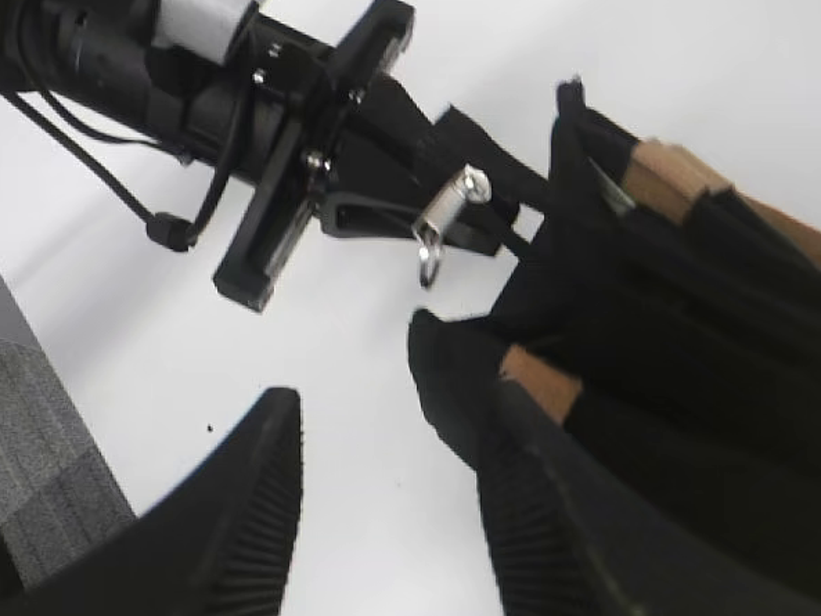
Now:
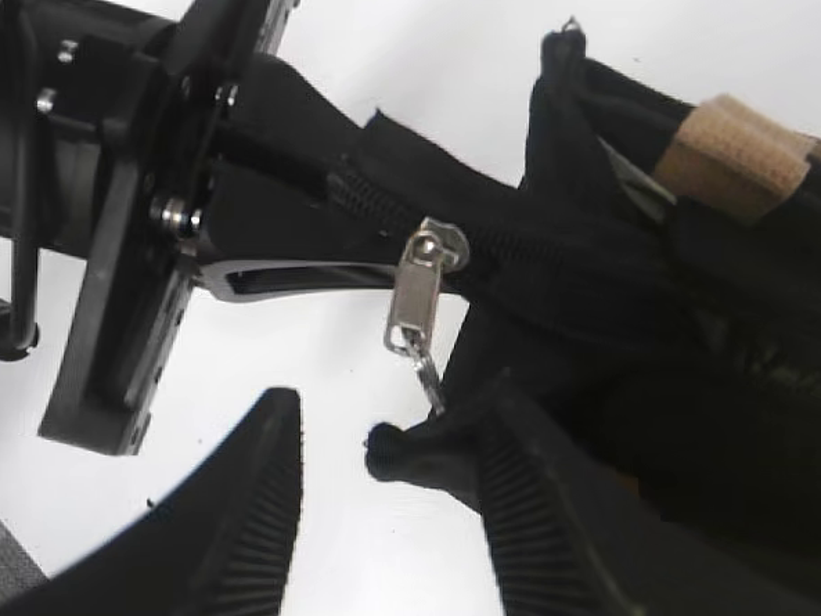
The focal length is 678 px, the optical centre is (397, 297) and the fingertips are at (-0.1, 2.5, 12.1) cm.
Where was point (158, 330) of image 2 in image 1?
[288, 234]
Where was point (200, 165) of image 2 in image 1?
[334, 135]
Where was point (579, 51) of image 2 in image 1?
[579, 97]
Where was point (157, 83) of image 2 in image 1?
[322, 78]
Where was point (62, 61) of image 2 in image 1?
[271, 55]
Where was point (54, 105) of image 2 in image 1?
[264, 79]
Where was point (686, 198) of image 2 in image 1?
[640, 203]
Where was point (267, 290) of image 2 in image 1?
[357, 230]
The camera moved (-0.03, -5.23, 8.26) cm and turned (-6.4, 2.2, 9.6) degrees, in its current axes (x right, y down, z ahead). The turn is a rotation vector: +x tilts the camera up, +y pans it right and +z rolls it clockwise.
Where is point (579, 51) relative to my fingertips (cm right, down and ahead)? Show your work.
Match in image 1: (579, 97)
Lens distortion: small
With the camera's turn undone = (579, 97) rotated by (6.4, -2.2, -9.6) degrees = (515, -13)
Disparity in x = 515 − 579 = -64 px
Pixels from centre = 515 − 397 = 118 px
Depth = (focal length × move right − pixels from centre × move ahead) ÷ disparity = (678 × (-0.03) − 118 × 8.26) ÷ (-64) = (-20.34 − 974.68) ÷ (-64) = -995.02 ÷ (-64) = 15.5 cm
Right of the camera = (x − centre x) × depth ÷ focal length = (579 − 397) × 15.5 ÷ 678 = 4.2 cm
Down from the camera = (y − centre y) × depth ÷ focal length = (51 − 297) × 15.5 ÷ 678 = -5.6 cm
Offset = (right, down, depth) − fingertips = (4.2, -5.6, 15.5) − (-0.1, 2.5, 12.1) = (4.3, -8.1, 3.4) cm
Between the fingers? no
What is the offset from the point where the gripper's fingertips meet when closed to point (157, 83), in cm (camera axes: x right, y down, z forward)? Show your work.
Match in image 1: (322, 78)
Lens distortion: small
With the camera's turn undone = (322, 78) rotated by (6.4, -2.2, -9.6) degrees = (248, 8)
Disparity in x = 248 − 157 = 91 px
Pixels from centre = 248 − 397 = -149 px
Depth = (focal length × move right − pixels from centre × move ahead) ÷ disparity = (678 × (-0.03) − (-149) × 8.26) ÷ 91 = (-20.34 − (-1230.74)) ÷ 91 = 1210.4 ÷ 91 = 13.3 cm
Right of the camera = (x − centre x) × depth ÷ focal length = (157 − 397) × 13.3 ÷ 678 = -4.7 cm
Down from the camera = (y − centre y) × depth ÷ focal length = (83 − 297) × 13.3 ÷ 678 = -4.2 cm
Offset = (right, down, depth) − fingertips = (-4.7, -4.2, 13.3) − (-0.1, 2.5, 12.1) = (-4.6, -6.7, 1.2) cm
Between the fingers? no
